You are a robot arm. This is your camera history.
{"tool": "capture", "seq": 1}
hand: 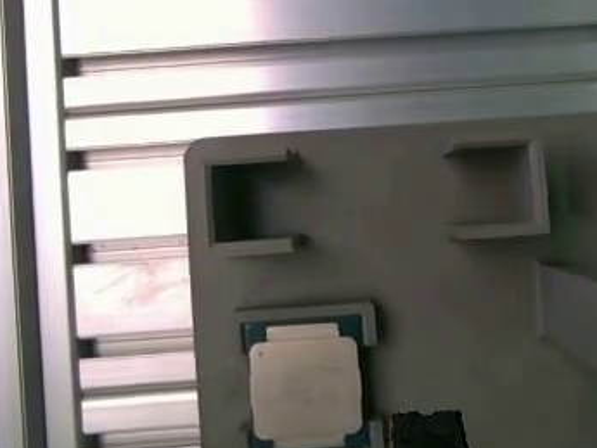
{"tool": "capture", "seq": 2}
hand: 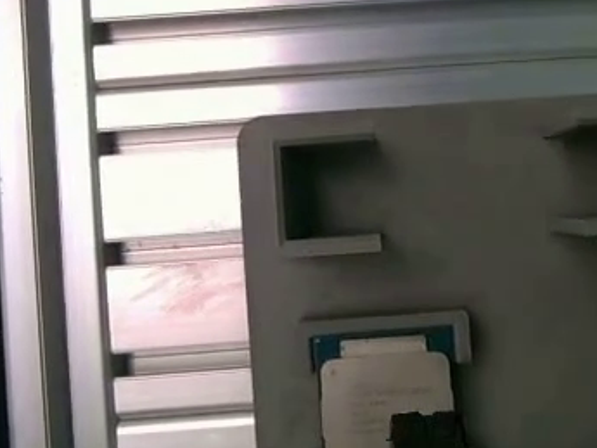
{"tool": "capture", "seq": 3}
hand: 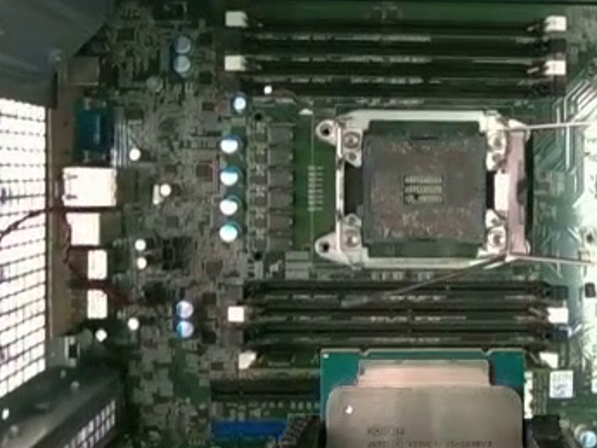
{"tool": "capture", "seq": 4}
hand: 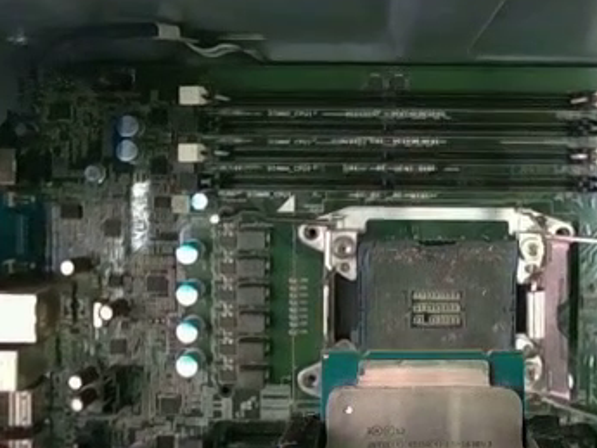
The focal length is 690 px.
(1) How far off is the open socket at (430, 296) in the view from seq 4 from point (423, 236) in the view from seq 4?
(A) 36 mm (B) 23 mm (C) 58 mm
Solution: B
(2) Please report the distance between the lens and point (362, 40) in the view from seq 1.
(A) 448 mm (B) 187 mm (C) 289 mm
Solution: C
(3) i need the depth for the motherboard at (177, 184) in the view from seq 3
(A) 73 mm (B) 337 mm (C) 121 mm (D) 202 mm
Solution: B
